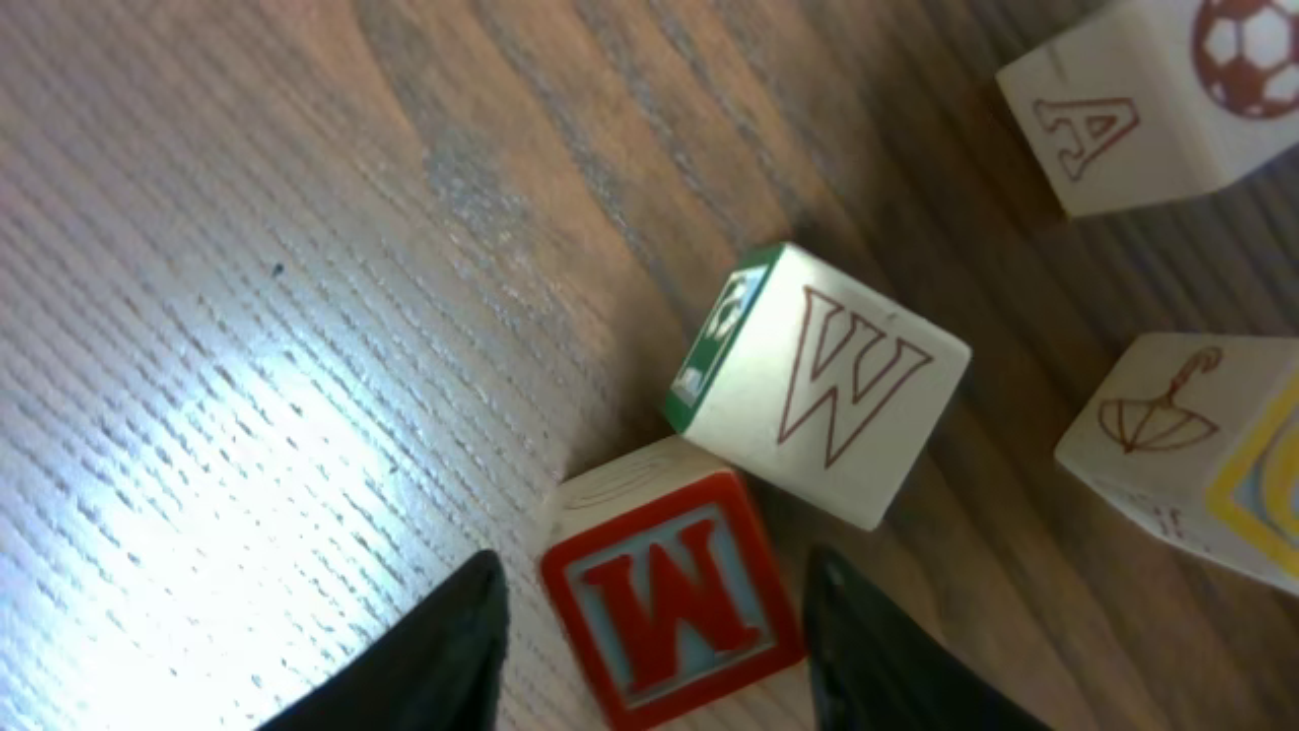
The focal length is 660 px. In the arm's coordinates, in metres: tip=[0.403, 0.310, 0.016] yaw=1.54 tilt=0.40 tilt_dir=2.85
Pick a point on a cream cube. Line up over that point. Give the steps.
Cream cube: at (1151, 98)
Going straight down, the gripper lands at: (641, 604)
Gap right in the picture ≈ 0.071 m
Gap up in the picture ≈ 0.072 m
Picture right, in the arm's axes = (cos(yaw), sin(yaw)) = (cos(1.54), sin(1.54)) = (0.031, 1.000)
Picture up, in the arm's axes = (-sin(yaw), cos(yaw)) = (-1.000, 0.031)
Move = gap right · picture right + gap up · picture up = 0.071 · (0.031, 1.000) + 0.072 · (-1.000, 0.031) = (-0.070, 0.073) m
Goal = tip + move = (0.403, 0.310) + (-0.070, 0.073) = (0.333, 0.383) m
Distance to move = √((-0.070)² + 0.073²) = 0.101 m
Lined up before the move (within 0.02 m)? 0.101 ≥ 0.02, so no
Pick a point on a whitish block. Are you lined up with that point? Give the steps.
Whitish block: at (818, 376)
Going straight down, the gripper lands at: (641, 604)
Gap right in the picture ≈ 0.022 m
Gap up in the picture ≈ 0.033 m
Picture right, in the arm's axes = (cos(yaw), sin(yaw)) = (cos(1.54), sin(1.54)) = (0.031, 1.000)
Picture up, in the arm's axes = (-sin(yaw), cos(yaw)) = (-1.000, 0.031)
Move = gap right · picture right + gap up · picture up = 0.022 · (0.031, 1.000) + 0.033 · (-1.000, 0.031) = (-0.032, 0.023) m
Goal = tip + move = (0.403, 0.310) + (-0.032, 0.023) = (0.371, 0.333) m
Distance to move = √((-0.032)² + 0.023²) = 0.039 m
Lined up (within 0.02 m)? 0.039 ≥ 0.02, so no
